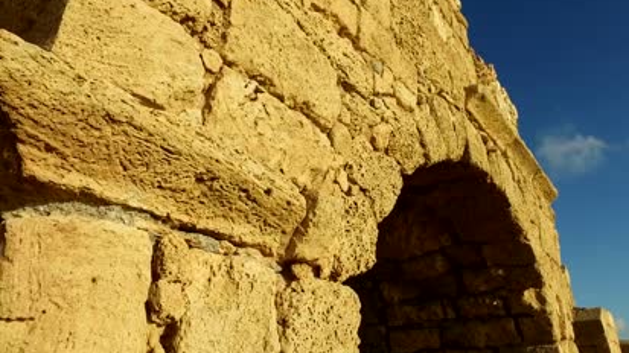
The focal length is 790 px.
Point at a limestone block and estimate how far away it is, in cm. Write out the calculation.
Pixel: (125, 44)
Endpoints: (52, 0), (201, 90)
Size in pixels = sqrt((201 - 52)^2 + (90 - 0)^2) = 174 px
Actual size ≈ 48.0 cm
Distance from the camera = focal length * actual size / size in pixels = 790 * 48.0 / 174 = 217.9 cm
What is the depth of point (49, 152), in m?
1.93
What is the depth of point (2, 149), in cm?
189.1
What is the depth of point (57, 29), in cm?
204.8
